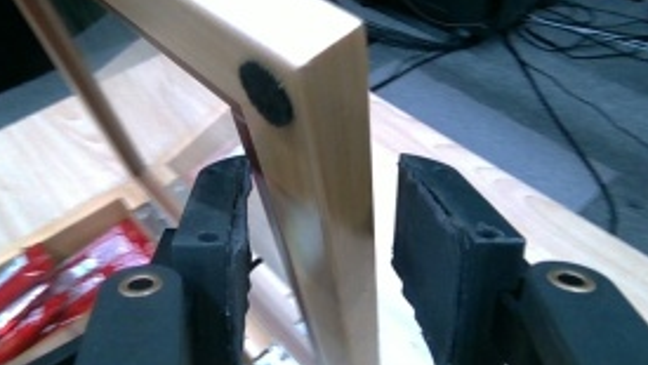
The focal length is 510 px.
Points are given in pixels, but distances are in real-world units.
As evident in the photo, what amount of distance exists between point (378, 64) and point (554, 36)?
62.5 centimetres

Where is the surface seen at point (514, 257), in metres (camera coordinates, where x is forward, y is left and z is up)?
(0.075, -0.027, -0.011)

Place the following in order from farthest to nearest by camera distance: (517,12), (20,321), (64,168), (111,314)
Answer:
(517,12)
(64,168)
(20,321)
(111,314)

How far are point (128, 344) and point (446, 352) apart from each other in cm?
4.9

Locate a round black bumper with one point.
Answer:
[265, 93]

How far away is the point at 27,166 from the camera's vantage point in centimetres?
46.0

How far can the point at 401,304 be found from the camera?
0.38 meters

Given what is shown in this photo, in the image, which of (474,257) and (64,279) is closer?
(474,257)

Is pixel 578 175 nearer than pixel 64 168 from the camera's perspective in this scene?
No

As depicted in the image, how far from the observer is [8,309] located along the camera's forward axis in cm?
28.9

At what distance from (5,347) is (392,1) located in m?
1.58

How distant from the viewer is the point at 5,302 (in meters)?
0.29

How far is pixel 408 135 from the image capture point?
496 mm

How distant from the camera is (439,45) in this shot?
5.646ft

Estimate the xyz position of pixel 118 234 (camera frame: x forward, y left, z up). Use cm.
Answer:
(34.3, 14.1, -3.6)

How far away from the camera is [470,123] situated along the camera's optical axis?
1.49m

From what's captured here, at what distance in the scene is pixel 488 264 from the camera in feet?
0.25

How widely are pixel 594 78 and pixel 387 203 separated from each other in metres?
1.46
